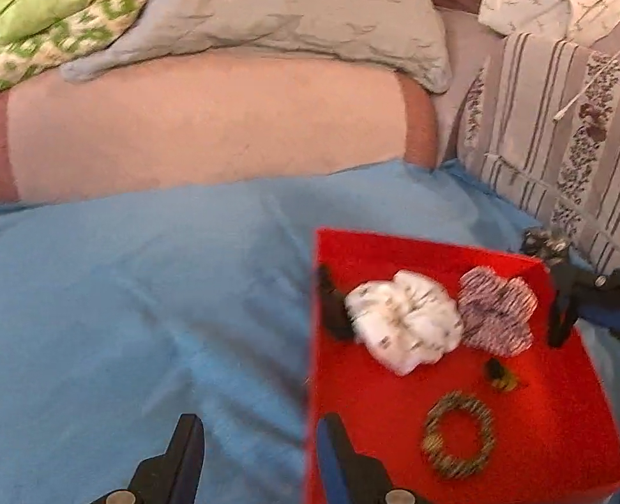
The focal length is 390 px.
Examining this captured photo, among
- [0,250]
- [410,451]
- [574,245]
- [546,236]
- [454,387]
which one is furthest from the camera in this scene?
[574,245]

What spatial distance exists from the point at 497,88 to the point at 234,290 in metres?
0.598

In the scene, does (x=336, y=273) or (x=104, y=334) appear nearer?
(x=104, y=334)

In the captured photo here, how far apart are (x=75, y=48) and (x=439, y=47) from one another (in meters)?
0.624

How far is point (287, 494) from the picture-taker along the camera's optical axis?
192 mm

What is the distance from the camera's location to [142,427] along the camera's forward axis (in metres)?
0.209

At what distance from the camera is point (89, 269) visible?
32.6cm

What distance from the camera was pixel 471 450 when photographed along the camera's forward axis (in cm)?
21.8

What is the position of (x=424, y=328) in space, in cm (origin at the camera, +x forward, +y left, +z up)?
(26.9, -8.3, -5.2)

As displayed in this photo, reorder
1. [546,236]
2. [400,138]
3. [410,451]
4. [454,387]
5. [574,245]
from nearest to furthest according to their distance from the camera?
1. [410,451]
2. [454,387]
3. [546,236]
4. [574,245]
5. [400,138]

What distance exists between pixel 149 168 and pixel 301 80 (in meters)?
0.266

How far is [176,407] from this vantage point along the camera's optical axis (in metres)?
0.228

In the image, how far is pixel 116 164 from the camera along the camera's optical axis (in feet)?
1.583

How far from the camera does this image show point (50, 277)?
0.309 meters

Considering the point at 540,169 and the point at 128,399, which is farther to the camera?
the point at 540,169

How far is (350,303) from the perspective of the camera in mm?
285

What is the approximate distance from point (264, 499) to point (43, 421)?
0.153 metres

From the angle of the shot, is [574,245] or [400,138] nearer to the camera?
[574,245]

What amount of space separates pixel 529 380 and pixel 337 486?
0.260 metres

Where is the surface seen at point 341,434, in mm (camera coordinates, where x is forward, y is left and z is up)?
(100, -10, -50)

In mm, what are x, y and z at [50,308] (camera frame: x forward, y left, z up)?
(277, 218, -40)

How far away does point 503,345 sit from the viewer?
282 mm

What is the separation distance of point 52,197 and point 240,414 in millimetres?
425
